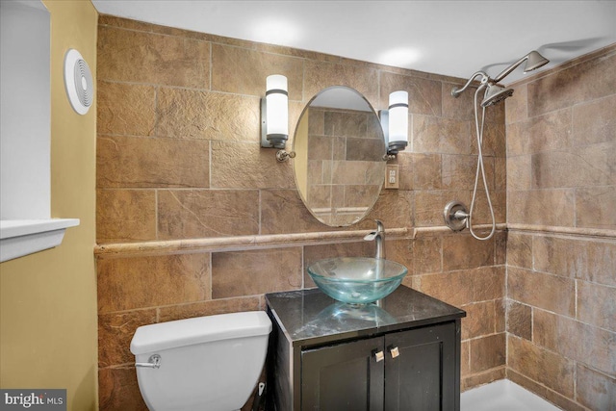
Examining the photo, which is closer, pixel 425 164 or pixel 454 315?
pixel 454 315

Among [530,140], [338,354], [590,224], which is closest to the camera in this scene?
[338,354]

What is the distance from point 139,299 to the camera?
55.2 inches

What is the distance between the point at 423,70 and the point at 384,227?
1.03 m

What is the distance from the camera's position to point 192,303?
1476 millimetres

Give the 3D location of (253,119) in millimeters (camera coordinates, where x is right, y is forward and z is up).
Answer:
(-282, 1569, 444)

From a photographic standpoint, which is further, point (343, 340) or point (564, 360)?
point (564, 360)

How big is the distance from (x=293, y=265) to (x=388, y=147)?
0.90m

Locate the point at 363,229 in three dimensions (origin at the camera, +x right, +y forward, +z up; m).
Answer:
(0.33, 1.80, -0.14)

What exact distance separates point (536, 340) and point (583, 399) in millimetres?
352

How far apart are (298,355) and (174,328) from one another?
57 centimetres

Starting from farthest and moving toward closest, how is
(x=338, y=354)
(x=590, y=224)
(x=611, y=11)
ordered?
(x=590, y=224) → (x=611, y=11) → (x=338, y=354)

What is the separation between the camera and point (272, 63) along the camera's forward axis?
1.60 m

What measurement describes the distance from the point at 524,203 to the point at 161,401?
2383 mm

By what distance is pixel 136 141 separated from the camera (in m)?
1.39

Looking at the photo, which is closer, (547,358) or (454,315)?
(454,315)

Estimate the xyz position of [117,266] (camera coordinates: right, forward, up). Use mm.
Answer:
(-863, 1374, -275)

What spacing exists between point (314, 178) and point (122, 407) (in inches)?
55.5

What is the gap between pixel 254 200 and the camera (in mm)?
1571

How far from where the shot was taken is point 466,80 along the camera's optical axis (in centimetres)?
206

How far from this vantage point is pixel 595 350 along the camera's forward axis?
171cm

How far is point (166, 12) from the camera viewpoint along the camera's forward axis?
135 centimetres

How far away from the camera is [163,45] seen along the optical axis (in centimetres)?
144
